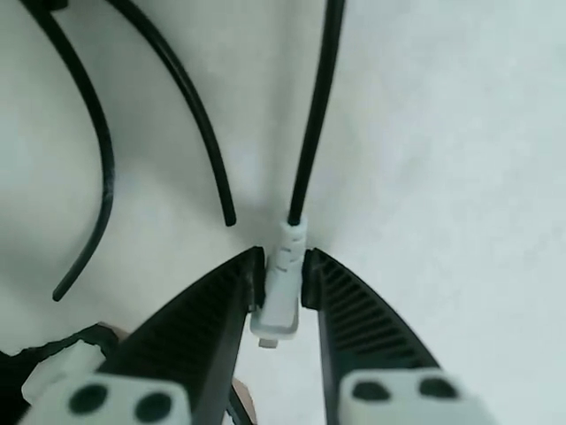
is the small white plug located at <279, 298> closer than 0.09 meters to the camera nope
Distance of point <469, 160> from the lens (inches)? Roughly 3.8 inches.
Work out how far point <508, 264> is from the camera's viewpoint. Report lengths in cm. Roughly 11.4 centimeters from the viewpoint.
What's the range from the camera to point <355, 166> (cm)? The depth is 10.2 centimeters.
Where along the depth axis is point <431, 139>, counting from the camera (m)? I'd estimate 0.094 meters.
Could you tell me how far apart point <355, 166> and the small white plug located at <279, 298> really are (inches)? Around 2.0 inches, point to point.
